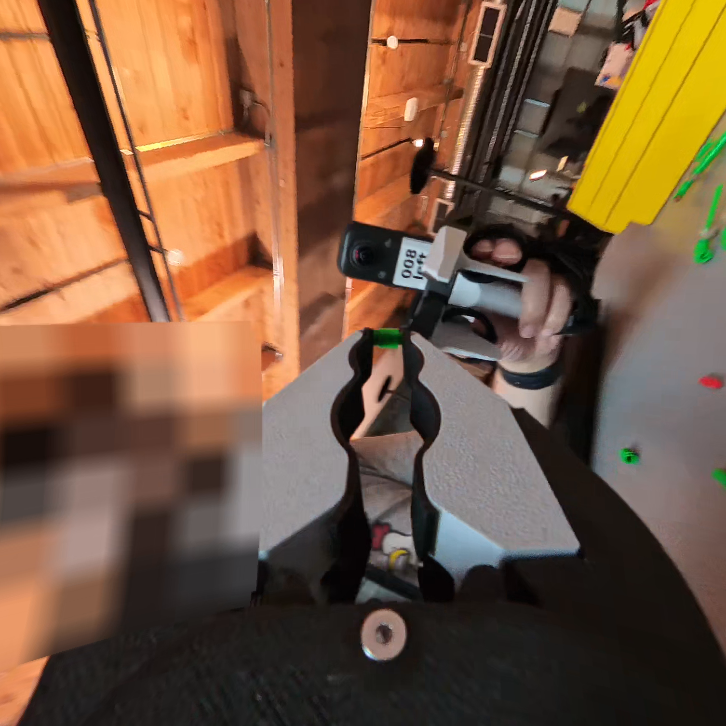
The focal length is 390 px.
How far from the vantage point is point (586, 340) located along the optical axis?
0.426m

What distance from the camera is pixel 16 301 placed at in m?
2.502

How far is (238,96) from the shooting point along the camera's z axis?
10.499 ft

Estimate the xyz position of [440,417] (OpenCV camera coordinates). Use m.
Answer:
(0.019, 0.013, 0.090)

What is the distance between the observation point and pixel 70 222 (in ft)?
8.464

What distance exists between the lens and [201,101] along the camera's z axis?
2.960m

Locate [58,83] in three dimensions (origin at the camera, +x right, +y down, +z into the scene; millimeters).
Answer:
(-1605, -1498, 2228)

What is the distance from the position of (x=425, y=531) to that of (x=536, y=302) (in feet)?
0.717

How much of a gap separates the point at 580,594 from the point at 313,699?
1.57 inches

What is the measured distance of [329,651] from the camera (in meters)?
0.049

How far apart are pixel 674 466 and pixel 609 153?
401 mm

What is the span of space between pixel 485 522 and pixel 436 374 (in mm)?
46

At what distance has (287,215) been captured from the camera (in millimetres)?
3671

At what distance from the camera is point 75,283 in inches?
108.61

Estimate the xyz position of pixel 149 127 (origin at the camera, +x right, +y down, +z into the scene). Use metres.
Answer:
(-1.386, -1.565, 2.705)

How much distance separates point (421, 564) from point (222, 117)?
369.4 cm

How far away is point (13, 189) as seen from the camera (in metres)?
2.166
